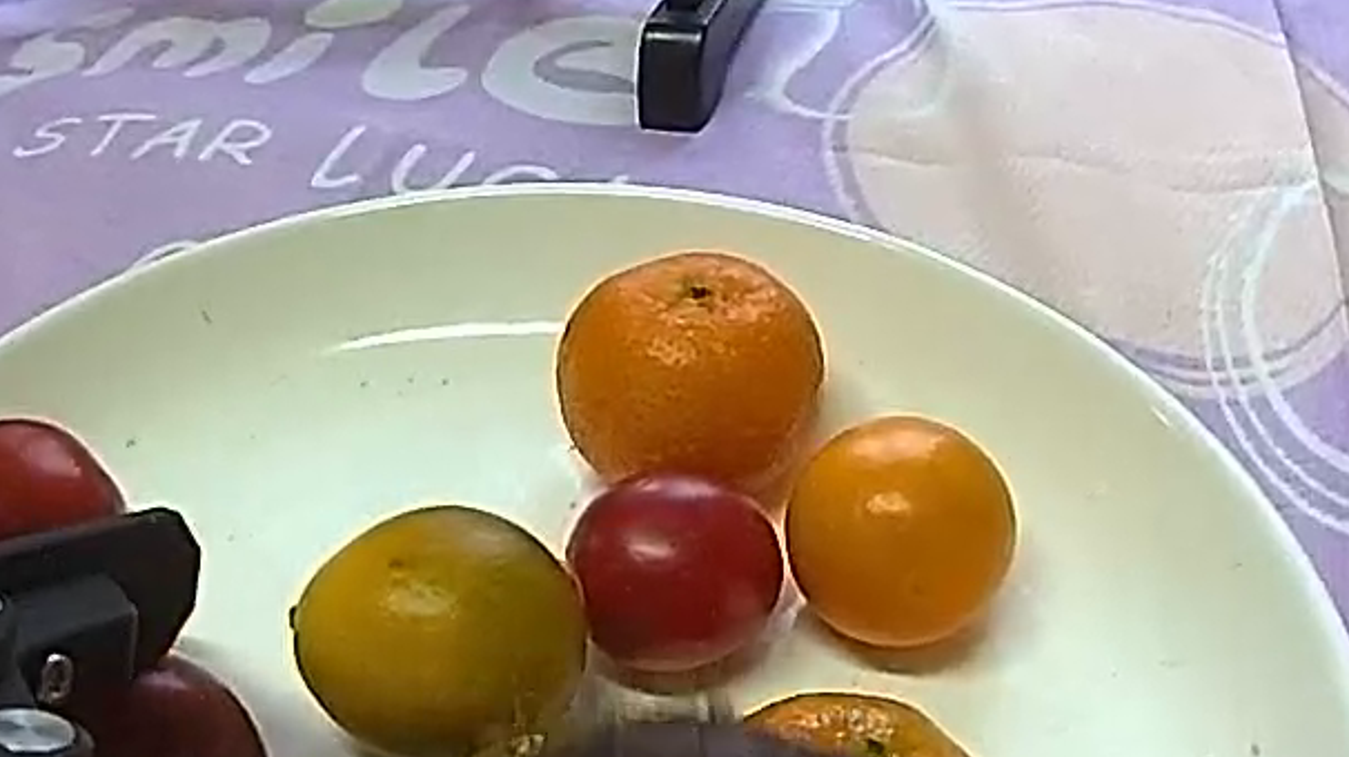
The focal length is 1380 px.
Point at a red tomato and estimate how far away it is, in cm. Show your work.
Location: (677, 559)
Endpoints: (648, 476), (711, 664)
Size in pixels = sqrt((711 - 648)**2 + (664 - 476)**2) = 198 px
Real size ~ 2.9 cm
Distance = focal length * real size / size in pixels = 1380 * 2.9 / 198 = 20.2 cm
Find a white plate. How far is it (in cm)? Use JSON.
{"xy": [1160, 691], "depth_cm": 19.8}
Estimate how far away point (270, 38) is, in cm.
40.6
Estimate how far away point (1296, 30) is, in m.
0.353
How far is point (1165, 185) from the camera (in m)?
0.304
